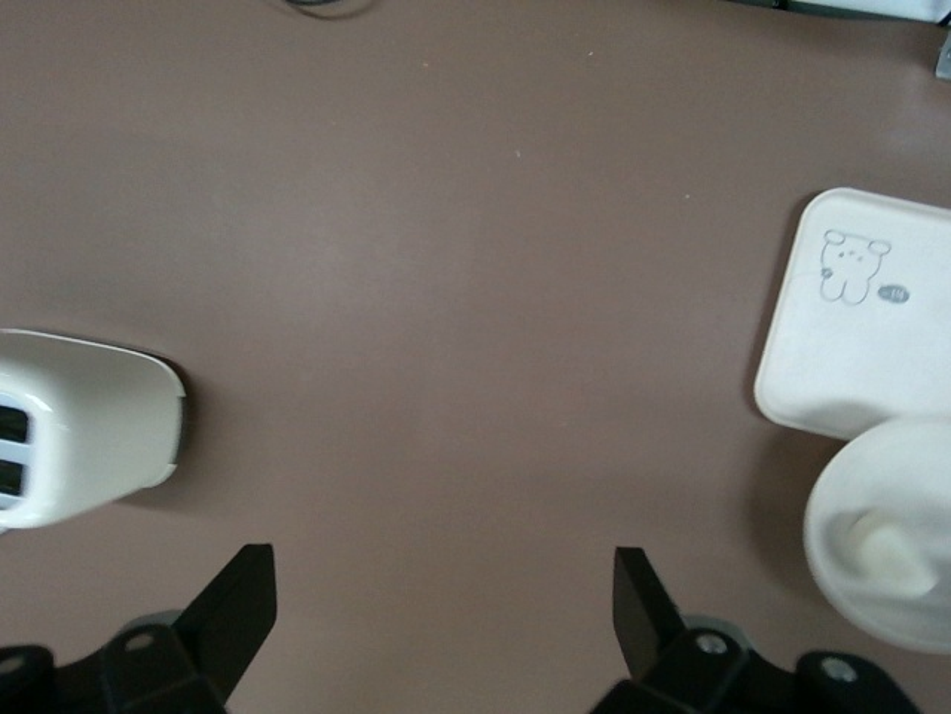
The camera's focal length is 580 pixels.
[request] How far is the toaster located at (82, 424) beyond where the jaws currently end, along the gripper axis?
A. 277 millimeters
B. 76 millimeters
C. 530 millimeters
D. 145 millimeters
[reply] A.
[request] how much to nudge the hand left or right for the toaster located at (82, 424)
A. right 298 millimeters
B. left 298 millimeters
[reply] B.
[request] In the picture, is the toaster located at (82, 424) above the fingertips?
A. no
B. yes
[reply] B.
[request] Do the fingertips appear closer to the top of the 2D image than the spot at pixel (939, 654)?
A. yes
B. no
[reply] A.
